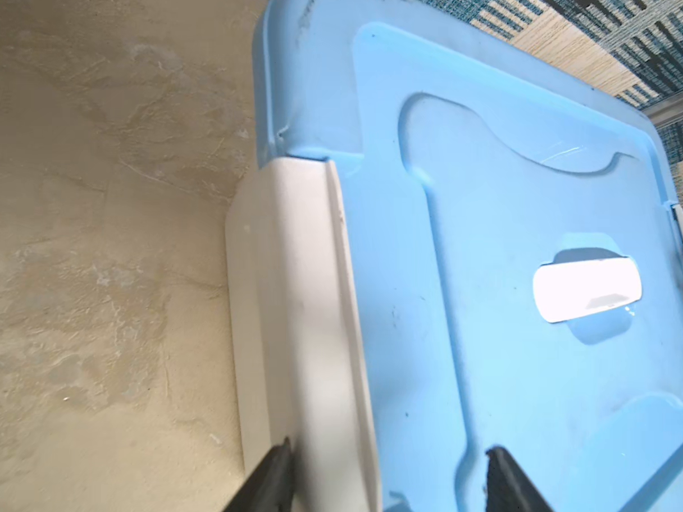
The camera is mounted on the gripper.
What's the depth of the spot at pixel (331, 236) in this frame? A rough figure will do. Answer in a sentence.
The estimated depth of the spot at pixel (331, 236) from the camera is 11 cm.
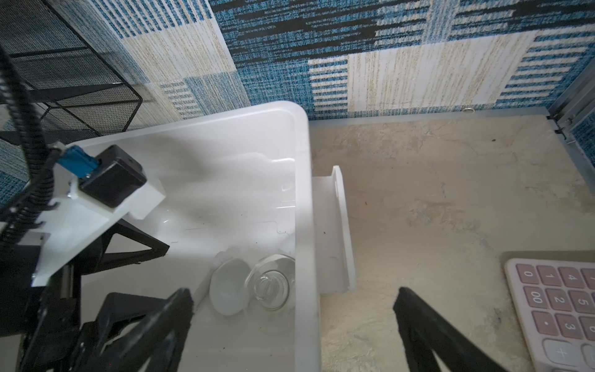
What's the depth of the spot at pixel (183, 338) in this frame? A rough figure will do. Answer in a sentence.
The estimated depth of the spot at pixel (183, 338) from the camera is 9 cm.
